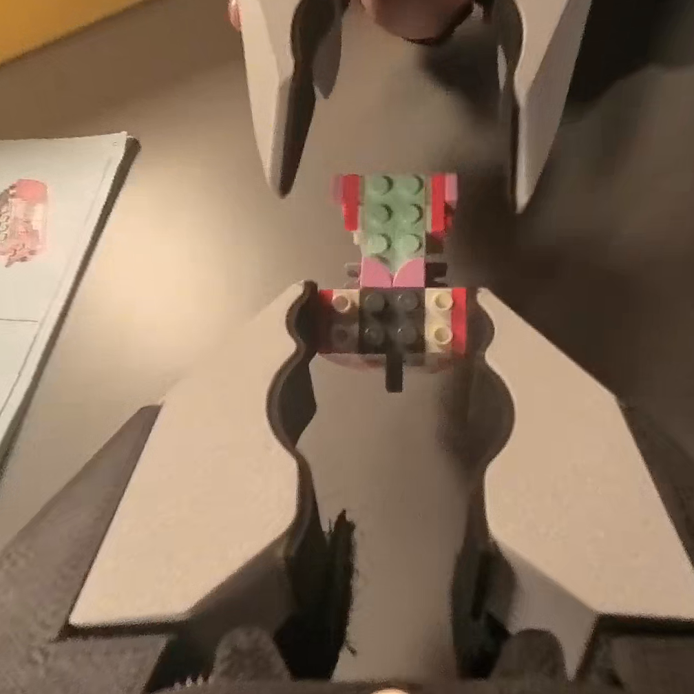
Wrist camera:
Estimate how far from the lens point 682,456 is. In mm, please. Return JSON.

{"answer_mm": 80}

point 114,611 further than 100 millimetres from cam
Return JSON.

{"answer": false}

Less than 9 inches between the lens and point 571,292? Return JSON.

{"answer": true}

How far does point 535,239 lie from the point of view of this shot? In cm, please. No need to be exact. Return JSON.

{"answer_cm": 19}

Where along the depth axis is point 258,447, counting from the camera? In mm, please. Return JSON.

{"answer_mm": 87}

